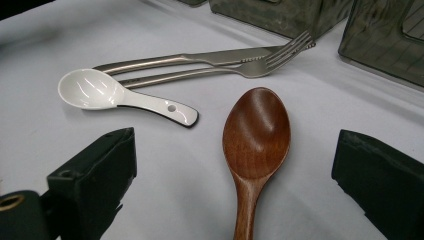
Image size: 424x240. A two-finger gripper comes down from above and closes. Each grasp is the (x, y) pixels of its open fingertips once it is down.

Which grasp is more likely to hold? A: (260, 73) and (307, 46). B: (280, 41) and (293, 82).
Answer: B

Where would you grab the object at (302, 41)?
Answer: [[275, 43], [296, 79]]

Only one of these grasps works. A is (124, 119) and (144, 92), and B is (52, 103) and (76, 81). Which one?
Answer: A

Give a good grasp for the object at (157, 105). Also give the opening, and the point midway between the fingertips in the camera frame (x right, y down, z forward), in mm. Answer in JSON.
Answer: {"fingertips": [[115, 124], [141, 86]], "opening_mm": 45, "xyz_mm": [-71, -14, 188]}

